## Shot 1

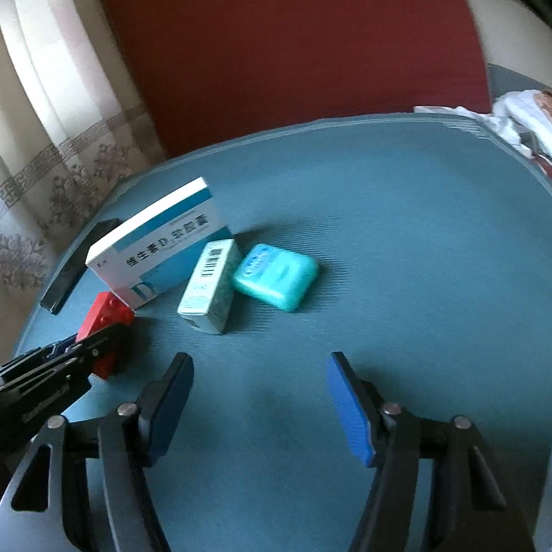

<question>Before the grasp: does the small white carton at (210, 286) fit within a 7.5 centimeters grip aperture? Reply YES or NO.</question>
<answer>YES.</answer>
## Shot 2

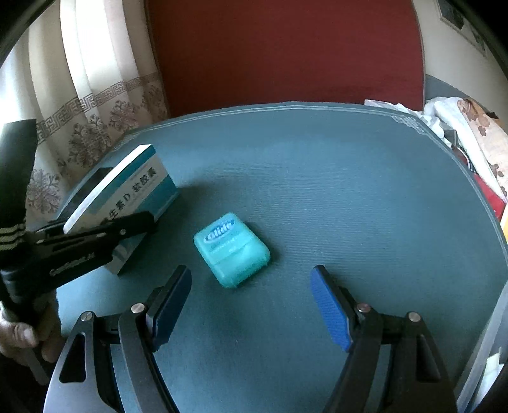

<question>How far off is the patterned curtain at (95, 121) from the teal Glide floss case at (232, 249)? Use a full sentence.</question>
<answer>Measured point to point, the teal Glide floss case at (232, 249) and the patterned curtain at (95, 121) are 58.3 centimeters apart.</answer>
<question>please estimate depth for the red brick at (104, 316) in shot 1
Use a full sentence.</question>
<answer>Seen from the camera, the red brick at (104, 316) in shot 1 lies at a depth of 17.3 centimeters.</answer>
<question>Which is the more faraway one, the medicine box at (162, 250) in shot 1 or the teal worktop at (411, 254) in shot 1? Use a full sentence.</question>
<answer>Between the medicine box at (162, 250) in shot 1 and the teal worktop at (411, 254) in shot 1, the more distant from the lens is the medicine box.</answer>
